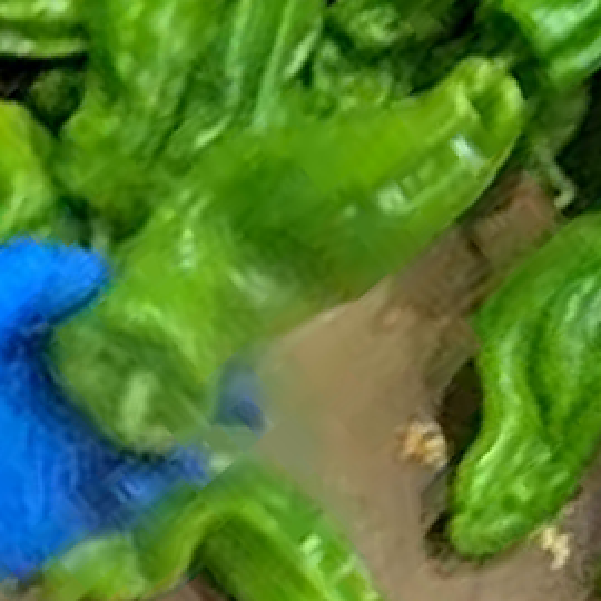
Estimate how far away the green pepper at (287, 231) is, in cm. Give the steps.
Edges: (71, 402), (485, 57)
Actual size ≈ 14.9 cm
Apparent size = √((485 - 71)² + (402 - 57)²) = 539 px
Focal length ≈ 1570 px
Depth = focal length · actual size / apparent size = 1570 · 14.9 / 539 = 43.4 cm
